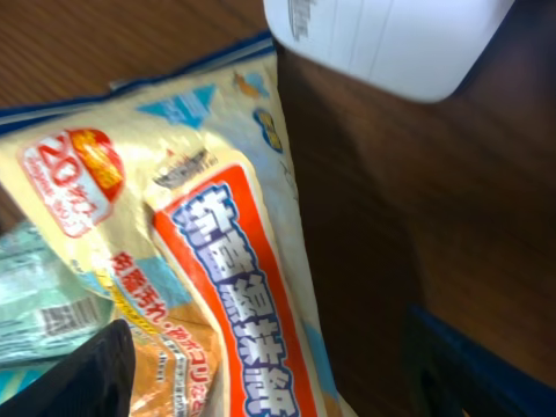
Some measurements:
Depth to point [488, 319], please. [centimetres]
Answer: 16.2 centimetres
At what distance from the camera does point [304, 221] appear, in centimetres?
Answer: 17.8 centimetres
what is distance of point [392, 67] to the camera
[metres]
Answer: 0.155 metres
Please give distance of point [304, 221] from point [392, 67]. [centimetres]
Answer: 7.6 centimetres
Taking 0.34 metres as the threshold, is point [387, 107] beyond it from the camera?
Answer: no
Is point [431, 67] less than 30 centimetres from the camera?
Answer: yes
